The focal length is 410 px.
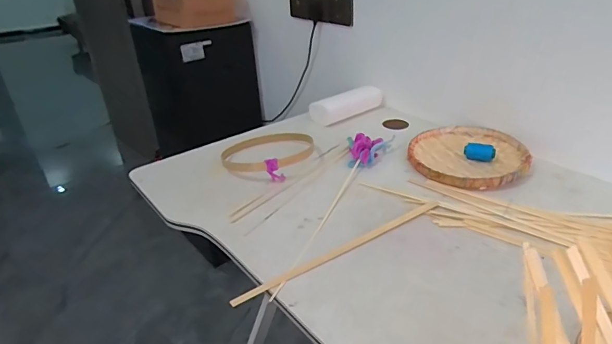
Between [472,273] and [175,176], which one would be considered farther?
[175,176]

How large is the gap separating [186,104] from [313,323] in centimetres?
111.7

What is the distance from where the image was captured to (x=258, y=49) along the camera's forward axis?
1.41m

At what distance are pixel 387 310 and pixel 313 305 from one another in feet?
0.28

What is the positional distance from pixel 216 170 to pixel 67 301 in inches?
48.03

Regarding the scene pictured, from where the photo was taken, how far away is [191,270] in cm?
156.7

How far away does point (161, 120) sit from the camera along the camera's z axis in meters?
1.49

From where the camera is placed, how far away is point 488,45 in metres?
0.98

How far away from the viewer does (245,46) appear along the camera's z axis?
1377 mm

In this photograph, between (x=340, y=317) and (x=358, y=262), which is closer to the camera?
(x=340, y=317)

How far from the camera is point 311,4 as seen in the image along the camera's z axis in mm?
1104

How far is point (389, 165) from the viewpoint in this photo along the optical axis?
0.75 metres

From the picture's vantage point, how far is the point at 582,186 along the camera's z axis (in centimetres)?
64.6

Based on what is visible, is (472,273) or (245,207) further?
(245,207)

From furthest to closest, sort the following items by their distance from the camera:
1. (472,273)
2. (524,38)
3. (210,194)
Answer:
(524,38)
(210,194)
(472,273)

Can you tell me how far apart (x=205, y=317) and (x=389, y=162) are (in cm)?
91.8

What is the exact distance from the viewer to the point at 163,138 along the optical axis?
5.042 feet

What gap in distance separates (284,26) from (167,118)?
0.52m

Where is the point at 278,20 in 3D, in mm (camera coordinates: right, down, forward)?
(-94, -527, 1411)

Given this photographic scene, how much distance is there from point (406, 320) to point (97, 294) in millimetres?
1310

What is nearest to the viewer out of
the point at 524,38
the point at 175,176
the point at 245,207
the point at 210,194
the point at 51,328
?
the point at 245,207

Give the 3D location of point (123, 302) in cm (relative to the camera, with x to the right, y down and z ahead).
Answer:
(-60.7, 43.5, 141.7)

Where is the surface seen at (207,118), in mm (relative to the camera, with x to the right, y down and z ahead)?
(-347, -190, 1459)
